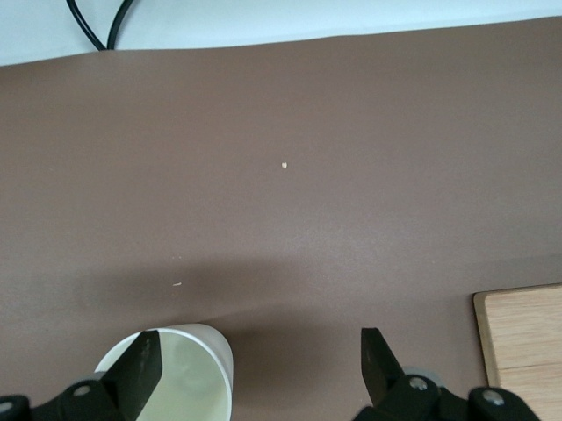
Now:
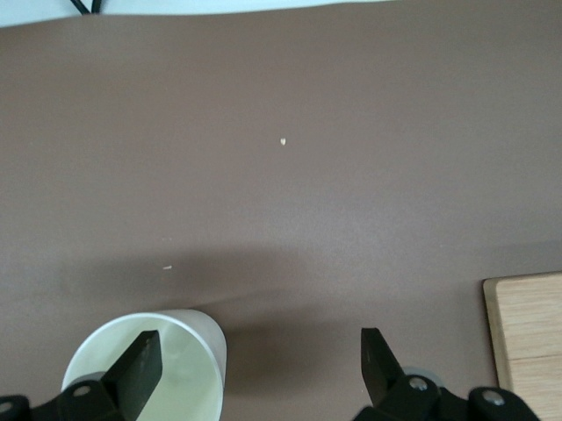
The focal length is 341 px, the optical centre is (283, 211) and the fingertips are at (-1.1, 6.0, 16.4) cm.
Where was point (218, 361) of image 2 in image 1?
[226, 371]
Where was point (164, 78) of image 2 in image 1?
[173, 108]
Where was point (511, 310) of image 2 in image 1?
[499, 322]
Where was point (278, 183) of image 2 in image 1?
[280, 204]
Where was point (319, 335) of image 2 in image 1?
[320, 348]
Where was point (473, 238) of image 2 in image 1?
[463, 254]
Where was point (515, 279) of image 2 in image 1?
[502, 292]
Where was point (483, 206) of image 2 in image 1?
[472, 224]
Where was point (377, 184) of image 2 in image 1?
[372, 204]
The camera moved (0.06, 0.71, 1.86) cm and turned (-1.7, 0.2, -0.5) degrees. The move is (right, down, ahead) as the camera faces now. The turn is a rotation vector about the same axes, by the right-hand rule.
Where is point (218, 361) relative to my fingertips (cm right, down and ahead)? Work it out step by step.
In image 1: (226, 371)
Lens distortion: small
Corrected for the turn = (226, 371) rotated by (1.7, -0.2, 0.5) degrees = (224, 358)
Disparity in x = 224 - 218 = 6 px, too small to triangulate
Estimated depth ≈ 17.3 cm
Right of the camera = (x - centre x) × depth / focal length = (218 - 283) × 17.3 / 341 = -3.3 cm
Down from the camera = (y - centre y) × depth / focal length = (361 - 211) × 17.3 / 341 = 7.6 cm
From the fingertips = (right, down, depth) - fingertips = (-3.3, 7.6, 17.3) - (-1.1, 6.0, 16.4) = (-2.2, 1.6, 0.9) cm
Between the fingers? maybe
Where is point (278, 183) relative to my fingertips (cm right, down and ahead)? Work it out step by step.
In image 1: (280, 204)
Lens distortion: small
Corrected for the turn = (280, 204) rotated by (1.7, -0.2, 0.5) degrees = (279, 194)
Disparity in y = 194 - 183 = 11 px
Pixels from centre = 194 - 211 = -17 px
Depth = (focal length × move down - pixels from centre × move ahead) / disparity = (341 × 0.71 - (-17) × 1.86) / 11 = (242.11 - (-31.62)) / 11 = 273.73 / 11 = 24.9 cm
Right of the camera = (x - centre x) × depth / focal length = (278 - 283) × 24.9 / 341 = -0.4 cm
Down from the camera = (y - centre y) × depth / focal length = (183 - 211) × 24.9 / 341 = -2.0 cm
From the fingertips = (right, down, depth) - fingertips = (-0.4, -2.0, 24.9) - (-1.1, 6.0, 16.4) = (0.7, -8.0, 8.5) cm
Between the fingers? no
